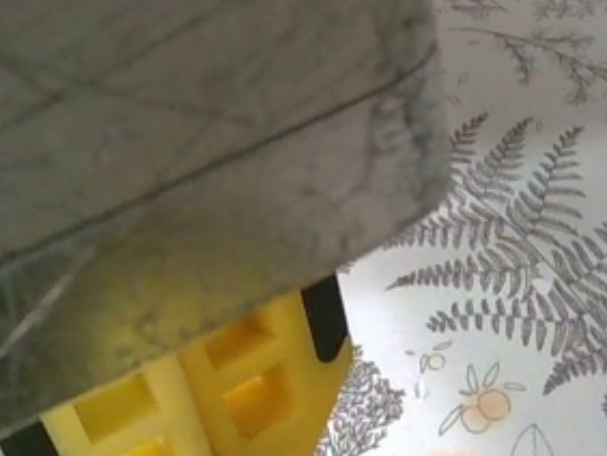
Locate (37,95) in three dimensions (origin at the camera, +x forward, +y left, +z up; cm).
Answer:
(3.4, 1.1, 0.5)

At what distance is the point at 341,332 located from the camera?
124 millimetres

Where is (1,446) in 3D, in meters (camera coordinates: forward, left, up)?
(0.104, 0.038, -0.028)

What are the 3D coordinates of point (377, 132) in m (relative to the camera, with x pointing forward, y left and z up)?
(0.043, -0.004, 0.005)

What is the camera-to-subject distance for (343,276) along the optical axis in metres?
0.334

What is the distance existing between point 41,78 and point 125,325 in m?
0.014

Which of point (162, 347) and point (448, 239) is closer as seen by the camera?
point (162, 347)

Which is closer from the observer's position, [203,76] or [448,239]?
[203,76]

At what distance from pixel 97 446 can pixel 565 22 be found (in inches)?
12.98

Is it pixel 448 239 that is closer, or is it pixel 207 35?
pixel 207 35

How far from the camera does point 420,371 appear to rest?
305 millimetres

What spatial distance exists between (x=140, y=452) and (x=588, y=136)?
272mm

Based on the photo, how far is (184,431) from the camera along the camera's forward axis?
0.378 ft

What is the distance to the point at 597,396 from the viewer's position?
0.940ft

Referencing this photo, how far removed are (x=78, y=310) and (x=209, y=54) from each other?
0.54 inches

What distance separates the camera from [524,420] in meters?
0.287

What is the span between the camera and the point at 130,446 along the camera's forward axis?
0.113m

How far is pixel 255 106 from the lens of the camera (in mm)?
39

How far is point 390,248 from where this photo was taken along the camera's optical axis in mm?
337
